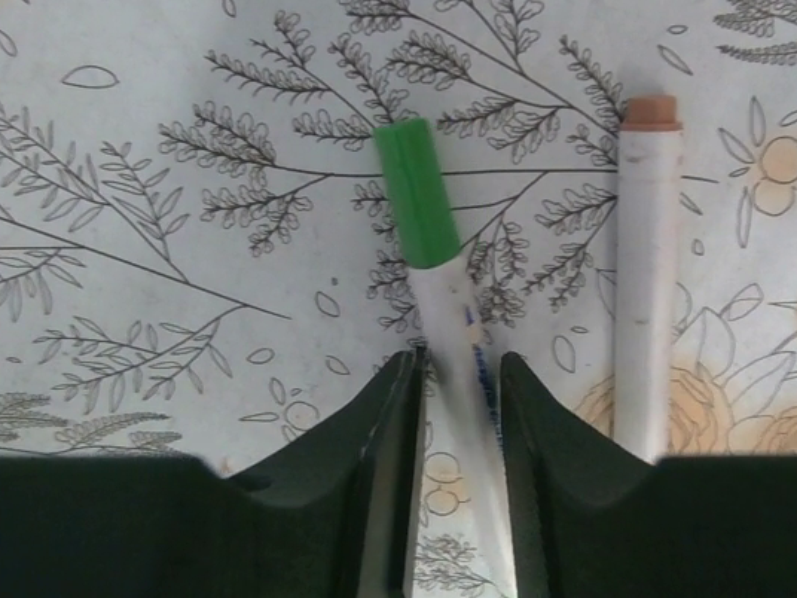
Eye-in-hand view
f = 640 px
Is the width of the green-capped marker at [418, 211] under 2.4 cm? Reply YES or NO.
YES
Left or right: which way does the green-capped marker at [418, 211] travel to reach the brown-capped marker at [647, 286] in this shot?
right
